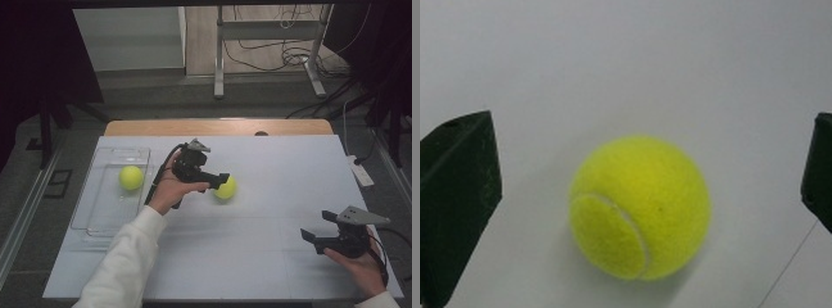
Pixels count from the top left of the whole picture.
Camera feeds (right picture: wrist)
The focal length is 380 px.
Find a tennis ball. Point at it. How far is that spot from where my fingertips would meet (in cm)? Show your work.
Where the fingertips would meet: pixel (644, 149), depth: about 10.8 cm
Tennis ball: pixel (639, 207), depth: about 14.9 cm
Forward = object depth - fingertip depth = 14.9 - 10.8 = 4.1 cm
Right of the fingertips: about 0.0 cm
Down from the fingertips: about 2.1 cm
Distance = sqrt(forward^2 + right^2 + down^2) = sqrt(4.1^2 + 0.0^2 + 2.1^2) = 4.6 cm
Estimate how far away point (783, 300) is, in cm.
20.2
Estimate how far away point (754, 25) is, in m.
0.306
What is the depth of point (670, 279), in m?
0.198
